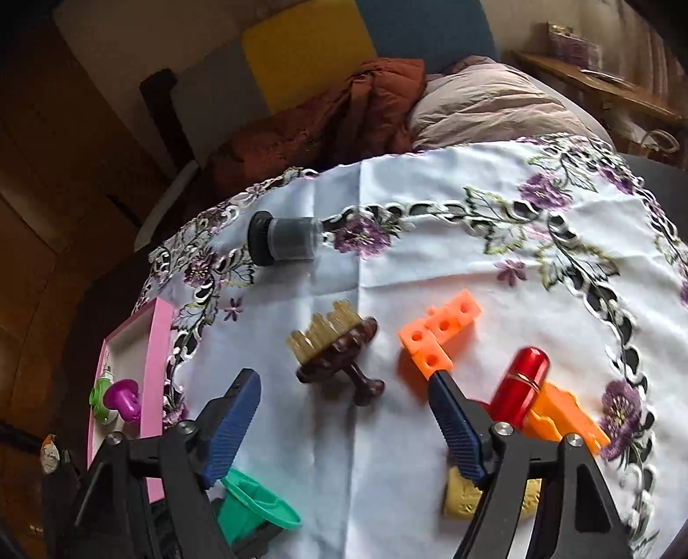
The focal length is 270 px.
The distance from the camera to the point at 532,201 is 224mm.
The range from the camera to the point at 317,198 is 335mm.
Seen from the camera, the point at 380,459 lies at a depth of 148mm.
